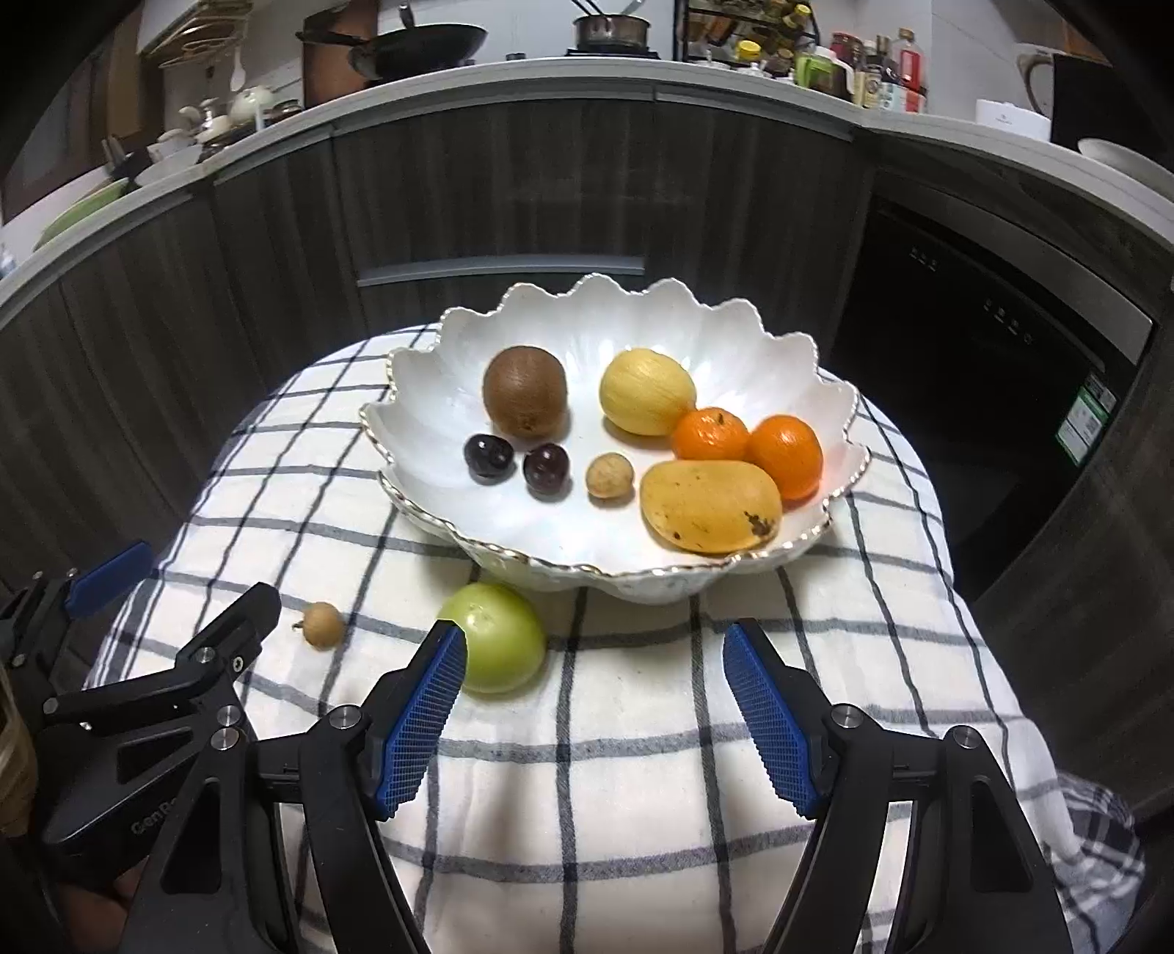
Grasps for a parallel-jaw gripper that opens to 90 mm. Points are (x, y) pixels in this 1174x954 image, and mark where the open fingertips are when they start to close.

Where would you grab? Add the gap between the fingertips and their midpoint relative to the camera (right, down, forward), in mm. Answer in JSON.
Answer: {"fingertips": [[319, 691], [340, 578]], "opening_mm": 66, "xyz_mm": [-135, 63, 195]}

